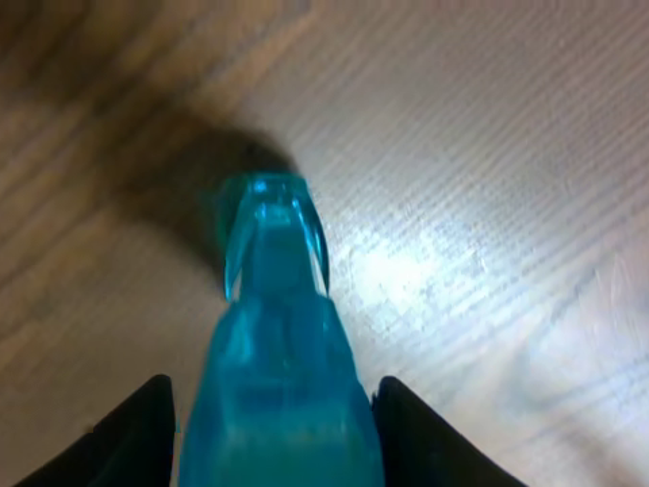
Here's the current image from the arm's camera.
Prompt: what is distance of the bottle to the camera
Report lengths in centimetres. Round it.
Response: 7 cm.

